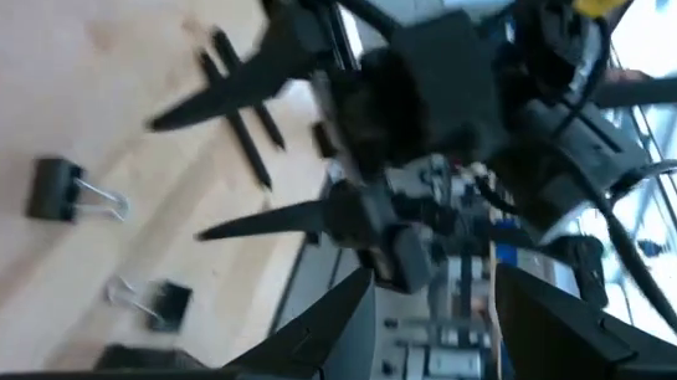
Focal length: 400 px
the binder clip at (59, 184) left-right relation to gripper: Left
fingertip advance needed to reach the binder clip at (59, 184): 0.102 meters
